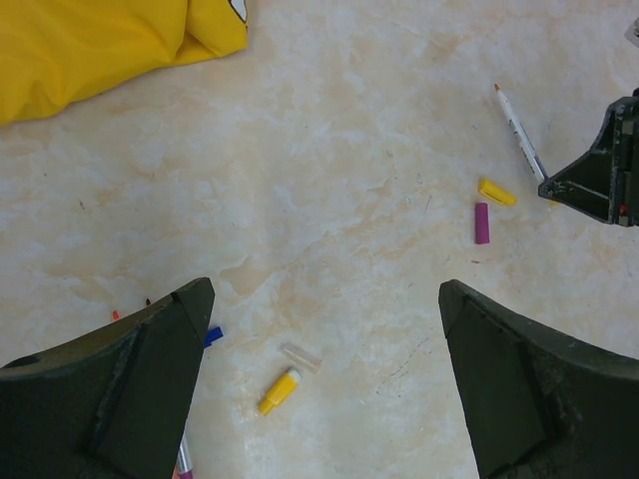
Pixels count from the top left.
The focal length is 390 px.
Input: Tell me the distance between the spot at pixel [370, 97] and the spot at pixel [397, 287]. [inches]
Output: 7.2
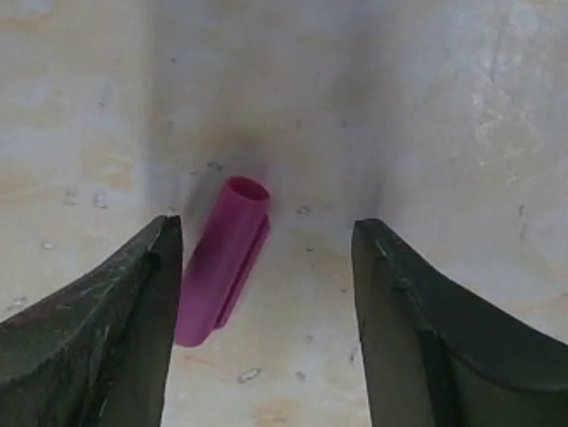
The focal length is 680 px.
Input: Tell me the distance between the spot at pixel [23, 128] and the spot at pixel [484, 92]. [inches]
Output: 4.0
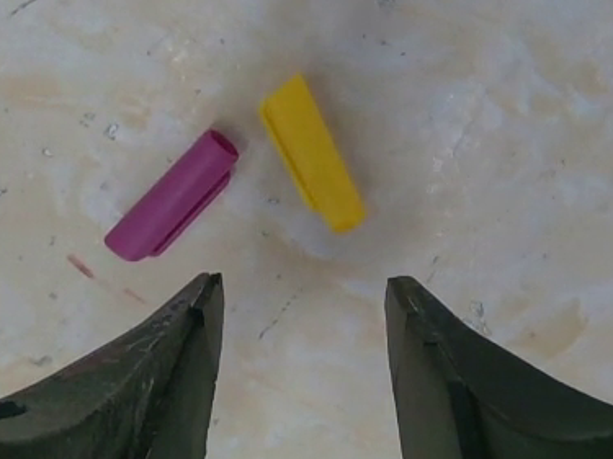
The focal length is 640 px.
Input: Tell me the distance between the spot at pixel [259, 57] and the spot at pixel [18, 219]. [inches]
Output: 3.2
